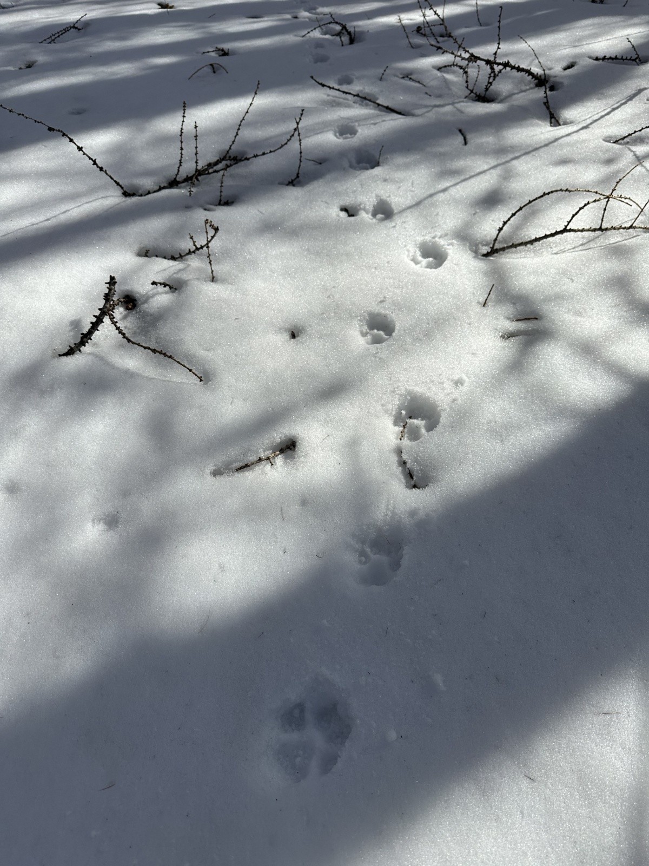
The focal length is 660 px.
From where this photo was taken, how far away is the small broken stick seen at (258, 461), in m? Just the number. 1.083
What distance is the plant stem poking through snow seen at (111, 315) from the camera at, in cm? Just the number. 117.9
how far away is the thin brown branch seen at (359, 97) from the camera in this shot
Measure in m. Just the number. 1.737
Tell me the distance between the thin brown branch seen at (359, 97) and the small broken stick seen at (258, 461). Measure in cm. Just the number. 115.8
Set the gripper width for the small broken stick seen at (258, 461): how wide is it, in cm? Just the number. 1.3
